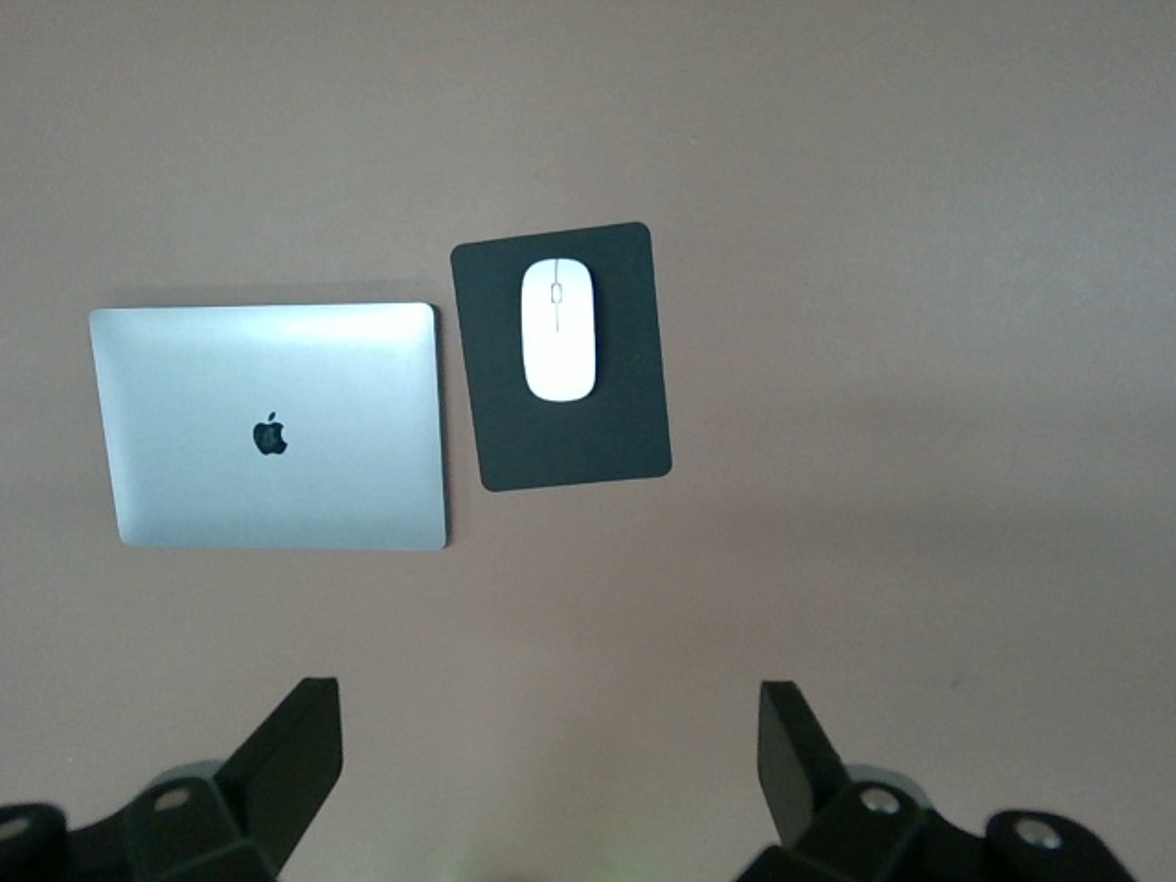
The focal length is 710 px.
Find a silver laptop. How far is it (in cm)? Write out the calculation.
Location: (267, 427)
Endpoints: (266, 307), (270, 546)
Apparent size = √((270 - 266)² + (546 - 307)²) = 239 px
Real size ≈ 21.1 cm
Depth = focal length × real size / apparent size = 710 × 21.1 / 239 = 62.7 cm
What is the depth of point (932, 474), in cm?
59.2
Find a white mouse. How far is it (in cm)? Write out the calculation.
Location: (557, 285)
Endpoints: (557, 258), (557, 401)
Apparent size = 401 - 258 = 143 px
Real size ≈ 11.4 cm
Depth = focal length × real size / apparent size = 710 × 11.4 / 143 = 56.6 cm
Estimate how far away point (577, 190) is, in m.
0.572
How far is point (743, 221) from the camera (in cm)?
56.8
